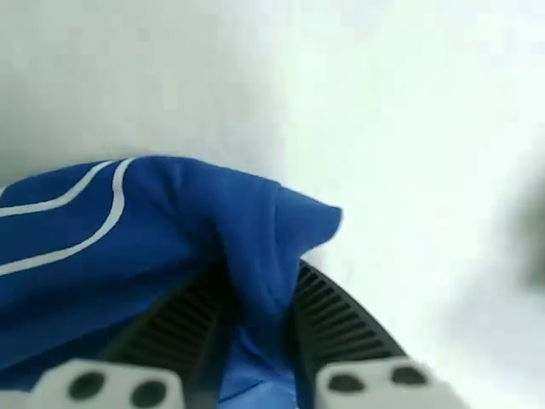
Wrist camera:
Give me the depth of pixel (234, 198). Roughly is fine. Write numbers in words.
twelve centimetres
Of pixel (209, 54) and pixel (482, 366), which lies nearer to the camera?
pixel (209, 54)
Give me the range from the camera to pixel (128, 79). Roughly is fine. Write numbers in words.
fourteen centimetres
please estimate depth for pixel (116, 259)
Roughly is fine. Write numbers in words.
thirteen centimetres
